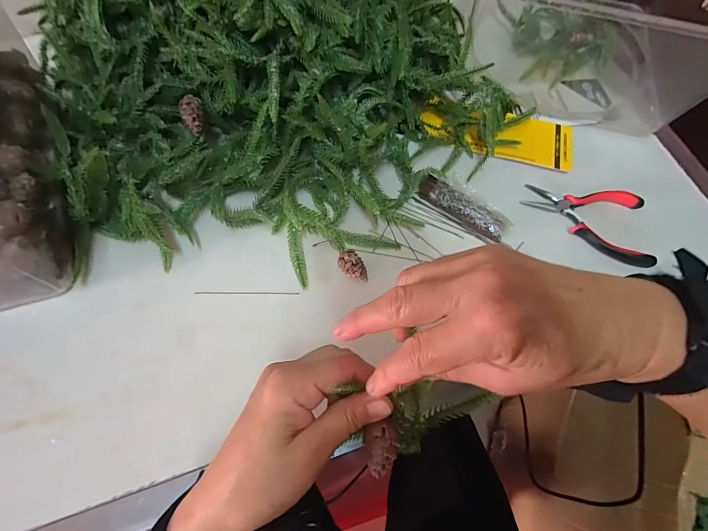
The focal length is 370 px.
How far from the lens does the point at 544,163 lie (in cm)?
44.2

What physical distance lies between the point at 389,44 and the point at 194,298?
1.093 ft

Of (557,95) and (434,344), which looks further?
(557,95)

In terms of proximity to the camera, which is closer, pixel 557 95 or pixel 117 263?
pixel 117 263

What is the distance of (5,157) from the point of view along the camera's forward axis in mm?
314

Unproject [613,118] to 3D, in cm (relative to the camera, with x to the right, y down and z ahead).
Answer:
(33.2, -18.7, 47.6)

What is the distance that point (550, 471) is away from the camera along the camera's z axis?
73.7cm

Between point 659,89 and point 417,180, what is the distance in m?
0.36

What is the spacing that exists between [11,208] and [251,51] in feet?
0.81

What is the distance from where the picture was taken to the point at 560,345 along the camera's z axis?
0.550 ft

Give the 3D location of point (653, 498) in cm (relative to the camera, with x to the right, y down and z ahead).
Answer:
(47.6, 37.1, 59.4)

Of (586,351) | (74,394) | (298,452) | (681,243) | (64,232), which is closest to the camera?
(586,351)

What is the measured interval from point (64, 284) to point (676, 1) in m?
1.17

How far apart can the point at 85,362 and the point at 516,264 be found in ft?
1.21

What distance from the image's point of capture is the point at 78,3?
0.35 m

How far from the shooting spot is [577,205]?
41.9cm

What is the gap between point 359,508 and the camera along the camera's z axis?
1.783 ft

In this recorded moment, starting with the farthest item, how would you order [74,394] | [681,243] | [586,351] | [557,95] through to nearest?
[557,95] > [681,243] > [74,394] > [586,351]

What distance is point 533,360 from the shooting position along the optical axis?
0.17m

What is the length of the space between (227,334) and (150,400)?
83mm

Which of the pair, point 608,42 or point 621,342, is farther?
point 608,42

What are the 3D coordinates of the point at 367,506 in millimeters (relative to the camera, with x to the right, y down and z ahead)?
(20, 350, 543)

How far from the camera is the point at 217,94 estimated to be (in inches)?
14.72
